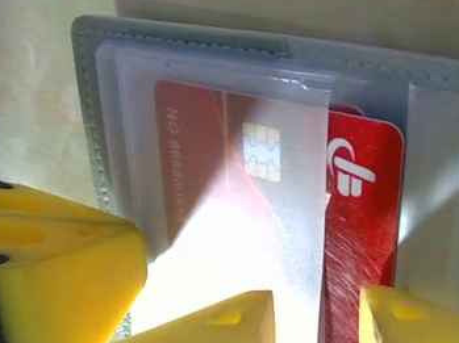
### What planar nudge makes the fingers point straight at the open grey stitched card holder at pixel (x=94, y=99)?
5.4 cm left; 2.3 cm up

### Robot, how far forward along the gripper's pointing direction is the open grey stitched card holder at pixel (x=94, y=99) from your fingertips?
Around 4.6 cm

